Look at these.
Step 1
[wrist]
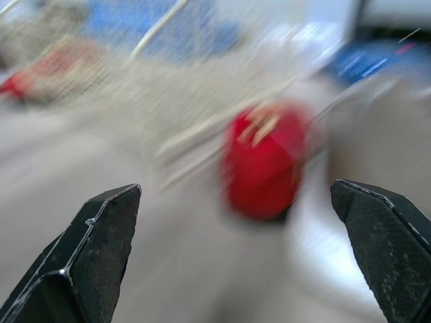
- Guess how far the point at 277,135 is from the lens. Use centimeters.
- 19.4 cm
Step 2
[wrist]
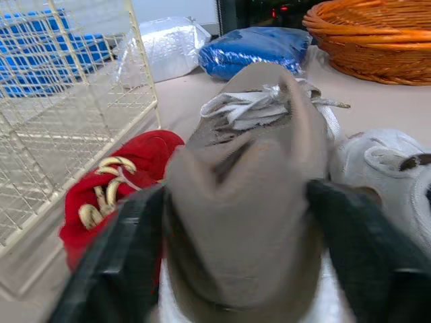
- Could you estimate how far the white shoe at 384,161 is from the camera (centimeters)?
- 13.9 cm
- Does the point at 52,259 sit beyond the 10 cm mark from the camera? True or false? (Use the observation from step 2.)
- True
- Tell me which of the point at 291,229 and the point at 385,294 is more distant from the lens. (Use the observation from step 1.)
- The point at 291,229
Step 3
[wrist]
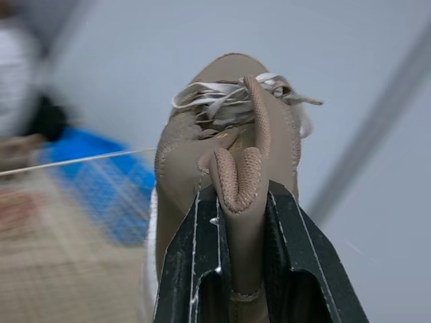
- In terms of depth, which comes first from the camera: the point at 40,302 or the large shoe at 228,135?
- The large shoe at 228,135
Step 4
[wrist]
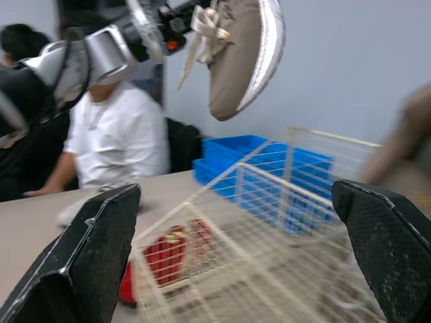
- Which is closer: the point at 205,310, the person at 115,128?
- The point at 205,310
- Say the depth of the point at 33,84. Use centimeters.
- 25.2 cm
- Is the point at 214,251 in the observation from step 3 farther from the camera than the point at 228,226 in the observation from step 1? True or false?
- False
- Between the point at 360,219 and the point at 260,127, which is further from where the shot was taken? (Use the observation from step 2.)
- The point at 260,127
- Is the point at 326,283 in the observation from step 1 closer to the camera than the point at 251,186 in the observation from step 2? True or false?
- False
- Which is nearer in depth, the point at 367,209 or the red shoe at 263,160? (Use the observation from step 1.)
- The point at 367,209
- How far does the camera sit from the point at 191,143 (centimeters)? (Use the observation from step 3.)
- 12.0 cm
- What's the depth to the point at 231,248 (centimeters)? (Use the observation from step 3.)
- 7.1 cm
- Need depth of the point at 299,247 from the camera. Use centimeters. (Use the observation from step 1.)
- 16.9 cm
